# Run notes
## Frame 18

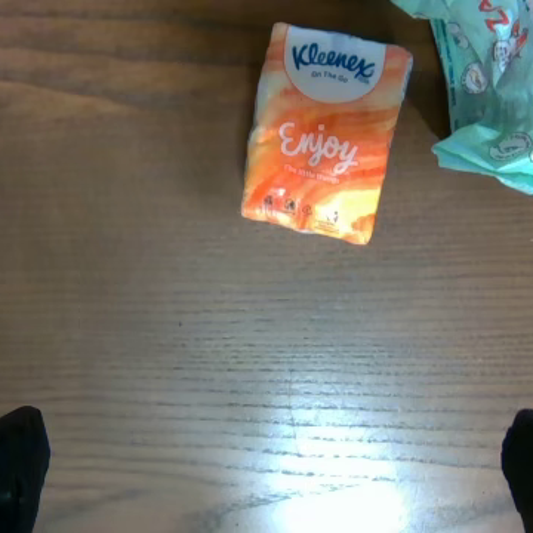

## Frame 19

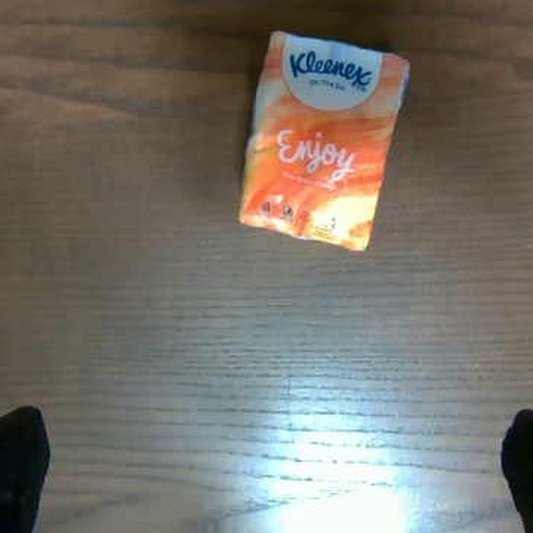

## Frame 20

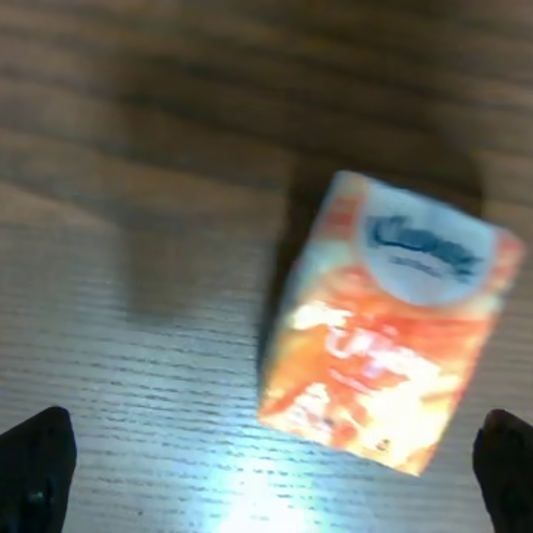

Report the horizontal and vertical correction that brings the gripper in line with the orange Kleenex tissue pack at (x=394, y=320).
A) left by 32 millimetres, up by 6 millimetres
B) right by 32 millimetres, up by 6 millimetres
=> B)
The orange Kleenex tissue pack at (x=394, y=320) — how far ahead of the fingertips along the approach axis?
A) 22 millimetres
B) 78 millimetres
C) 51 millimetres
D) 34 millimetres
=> D)
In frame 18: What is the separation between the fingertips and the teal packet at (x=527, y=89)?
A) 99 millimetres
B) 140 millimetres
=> B)
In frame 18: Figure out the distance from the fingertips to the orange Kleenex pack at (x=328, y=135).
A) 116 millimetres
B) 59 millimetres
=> A)
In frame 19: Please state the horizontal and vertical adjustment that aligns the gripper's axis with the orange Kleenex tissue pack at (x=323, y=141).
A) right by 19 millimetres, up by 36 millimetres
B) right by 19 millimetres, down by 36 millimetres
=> A)
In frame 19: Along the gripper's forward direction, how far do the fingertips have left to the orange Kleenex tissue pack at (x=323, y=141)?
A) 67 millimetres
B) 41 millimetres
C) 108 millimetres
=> C)
